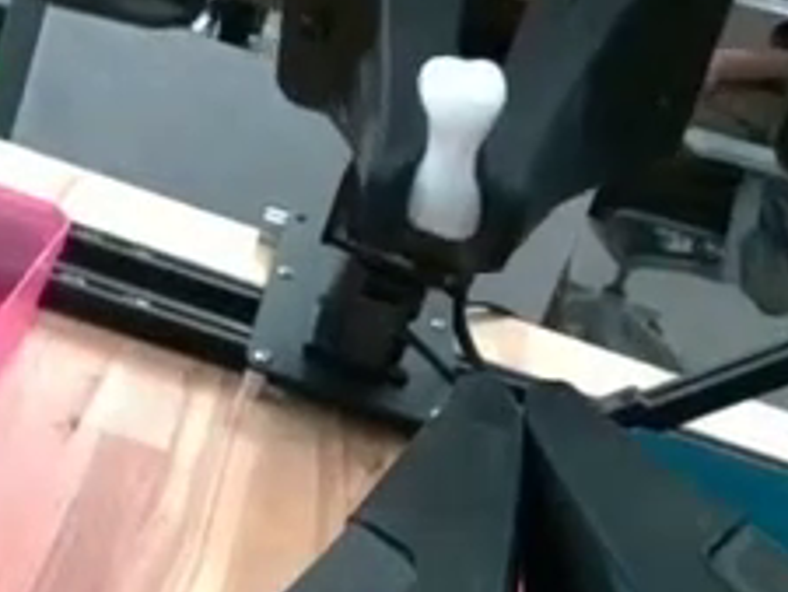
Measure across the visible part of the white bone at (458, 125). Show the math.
Actual size ≈ 2.3 cm
Edge pixels: (449, 240), (464, 58)
Size in the image = √((464 − 449)² + (240 − 58)²) = 183 px
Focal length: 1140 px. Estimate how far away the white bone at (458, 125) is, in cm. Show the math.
Distance = focal length × actual size / size in the image = 1140 × 2.3 / 183 = 14.3 cm
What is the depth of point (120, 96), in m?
1.568
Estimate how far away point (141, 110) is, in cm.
157.2
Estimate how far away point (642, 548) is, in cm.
7.1
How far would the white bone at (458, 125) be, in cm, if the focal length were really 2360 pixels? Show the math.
Distance = focal length × actual size / size in the image = 2360 × 2.3 / 183 = 29.7 cm
